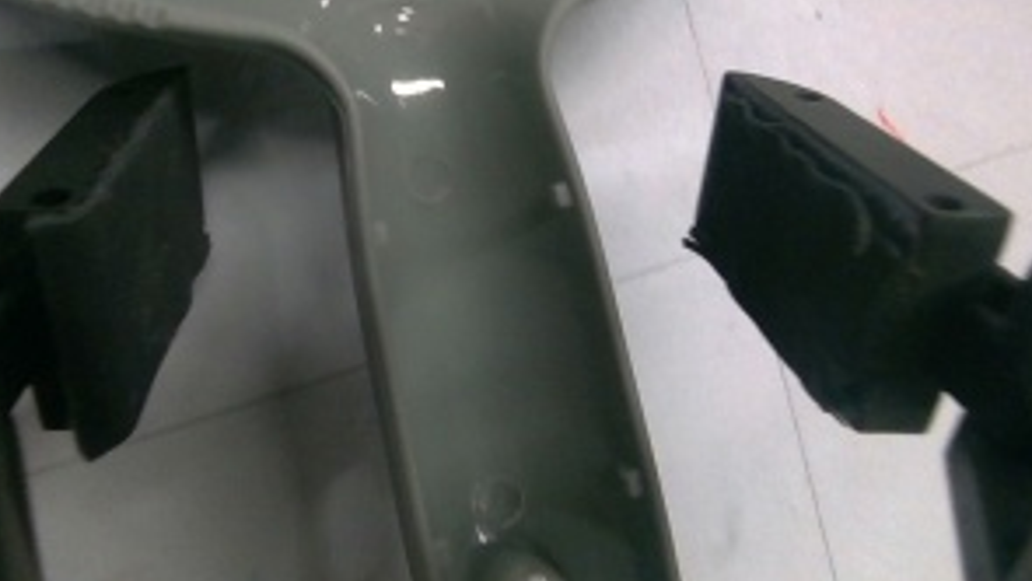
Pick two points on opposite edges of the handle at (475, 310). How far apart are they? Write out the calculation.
Physical size ≈ 2.9 cm
Opposite edges: (368, 332), (605, 285)
Apparent size = √((605 − 368)² + (332 − 285)²) = 242 px
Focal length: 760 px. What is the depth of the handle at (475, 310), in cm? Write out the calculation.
Distance from the camera = focal length × physical size / apparent size = 760 × 2.9 / 242 = 9.1 cm
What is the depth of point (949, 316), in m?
0.074
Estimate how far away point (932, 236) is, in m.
0.070
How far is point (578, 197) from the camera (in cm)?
9.6
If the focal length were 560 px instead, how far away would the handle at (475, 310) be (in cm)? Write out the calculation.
Distance from the camera = focal length × physical size / apparent size = 560 × 2.9 / 242 = 6.7 cm
